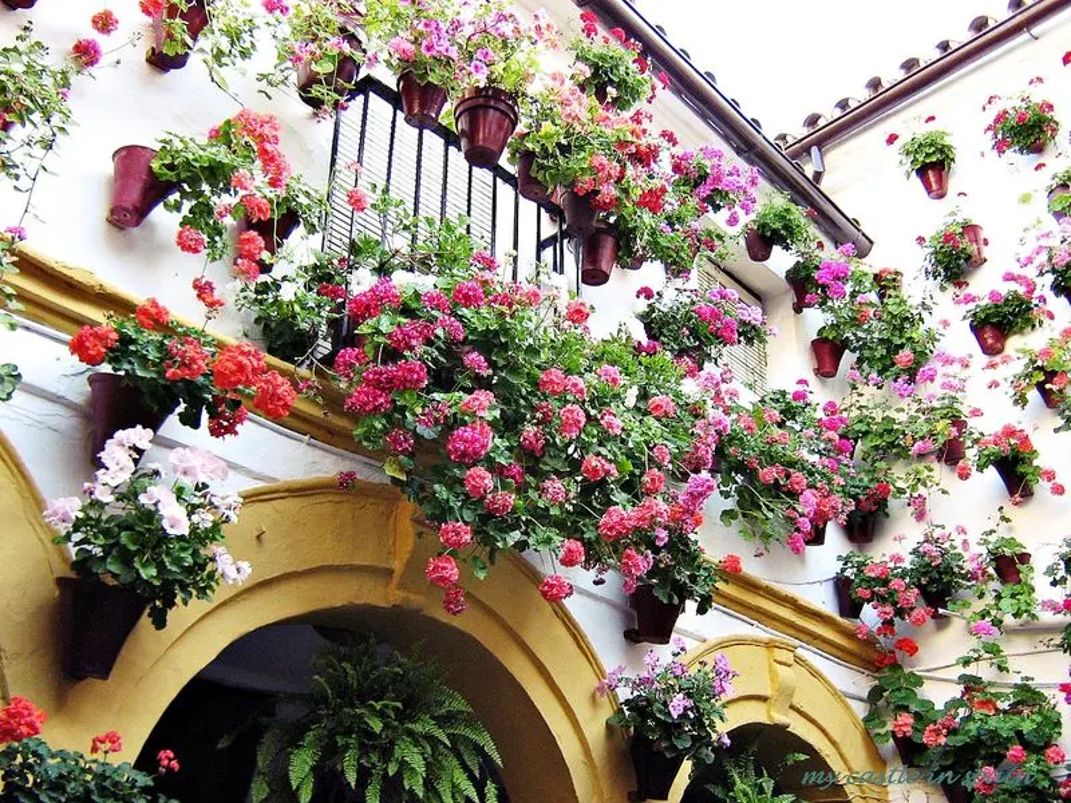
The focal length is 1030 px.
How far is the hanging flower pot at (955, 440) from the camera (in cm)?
663.7
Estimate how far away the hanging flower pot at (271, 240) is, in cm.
388.5
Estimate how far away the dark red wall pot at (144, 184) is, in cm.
348.2
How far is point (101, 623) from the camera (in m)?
2.807
